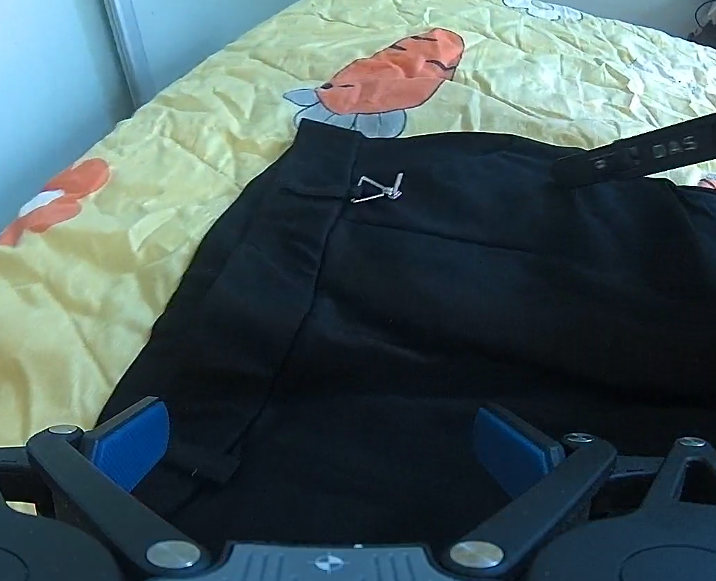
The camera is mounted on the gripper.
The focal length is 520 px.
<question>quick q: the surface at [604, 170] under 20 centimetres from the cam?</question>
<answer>No</answer>
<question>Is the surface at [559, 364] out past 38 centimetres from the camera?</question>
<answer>No</answer>
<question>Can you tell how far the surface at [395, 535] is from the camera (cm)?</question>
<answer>15.6 centimetres</answer>
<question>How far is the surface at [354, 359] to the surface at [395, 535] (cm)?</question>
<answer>7.3 centimetres</answer>
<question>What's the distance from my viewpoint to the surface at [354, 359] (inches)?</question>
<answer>8.0 inches</answer>
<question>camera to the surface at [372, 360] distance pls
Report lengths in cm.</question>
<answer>20.4 centimetres</answer>
